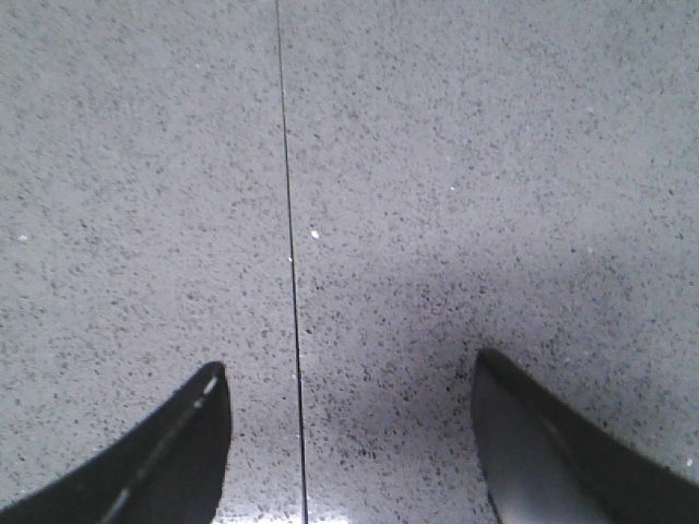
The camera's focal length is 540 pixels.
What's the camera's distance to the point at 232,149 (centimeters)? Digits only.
32.8
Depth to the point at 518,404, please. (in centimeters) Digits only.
8.9
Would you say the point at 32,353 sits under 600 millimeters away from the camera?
Yes
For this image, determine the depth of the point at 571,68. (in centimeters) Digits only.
33.7
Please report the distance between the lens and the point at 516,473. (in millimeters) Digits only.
91
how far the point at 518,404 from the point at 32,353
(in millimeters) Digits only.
284
